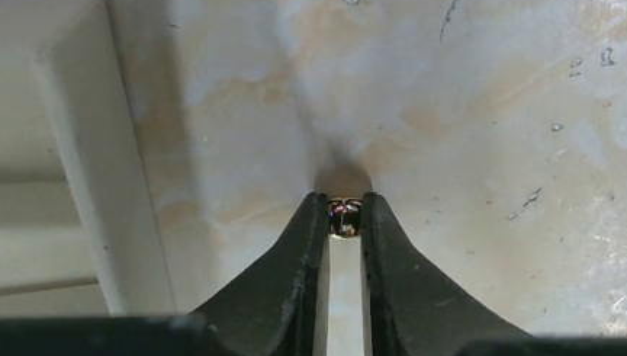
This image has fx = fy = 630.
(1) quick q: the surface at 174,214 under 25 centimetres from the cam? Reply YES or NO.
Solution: YES
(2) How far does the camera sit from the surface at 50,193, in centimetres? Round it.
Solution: approximately 14 centimetres
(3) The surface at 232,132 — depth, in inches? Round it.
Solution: approximately 6 inches
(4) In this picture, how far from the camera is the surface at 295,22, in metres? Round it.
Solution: approximately 0.13 metres
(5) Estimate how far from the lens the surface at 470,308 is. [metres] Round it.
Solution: approximately 0.08 metres
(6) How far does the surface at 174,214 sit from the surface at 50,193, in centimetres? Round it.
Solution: approximately 3 centimetres
